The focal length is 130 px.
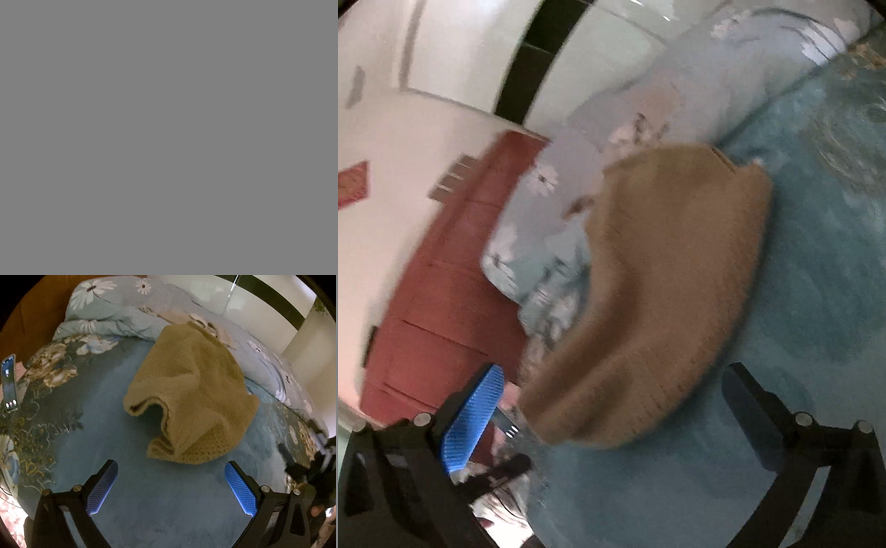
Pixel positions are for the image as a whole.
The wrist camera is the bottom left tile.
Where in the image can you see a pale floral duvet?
[118, 317]

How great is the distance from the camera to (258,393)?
0.399m

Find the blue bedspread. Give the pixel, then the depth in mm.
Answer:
[100, 411], 237 mm

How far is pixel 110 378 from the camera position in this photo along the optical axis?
0.287 meters

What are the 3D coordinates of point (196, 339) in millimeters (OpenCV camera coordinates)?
(86, -269, 348)

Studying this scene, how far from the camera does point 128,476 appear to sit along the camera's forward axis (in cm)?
19.2

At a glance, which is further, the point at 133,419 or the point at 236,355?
the point at 236,355

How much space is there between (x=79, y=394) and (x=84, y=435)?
0.362 ft

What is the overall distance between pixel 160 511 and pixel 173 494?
38 millimetres

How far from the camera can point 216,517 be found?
0.182 meters

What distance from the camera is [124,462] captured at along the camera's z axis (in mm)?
202

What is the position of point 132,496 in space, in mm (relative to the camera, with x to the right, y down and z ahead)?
(-60, 118, 178)

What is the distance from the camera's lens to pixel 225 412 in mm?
294

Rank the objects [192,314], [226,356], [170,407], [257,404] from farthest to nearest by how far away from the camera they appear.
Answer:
[192,314] > [226,356] > [257,404] > [170,407]

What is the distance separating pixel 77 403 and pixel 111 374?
11.6cm

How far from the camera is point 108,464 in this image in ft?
0.320

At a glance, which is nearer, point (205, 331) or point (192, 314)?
point (205, 331)

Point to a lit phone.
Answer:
(9, 384)

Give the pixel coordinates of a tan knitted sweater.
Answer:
[193,393]

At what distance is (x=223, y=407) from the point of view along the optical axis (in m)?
0.302

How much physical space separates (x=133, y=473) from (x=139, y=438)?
65 mm
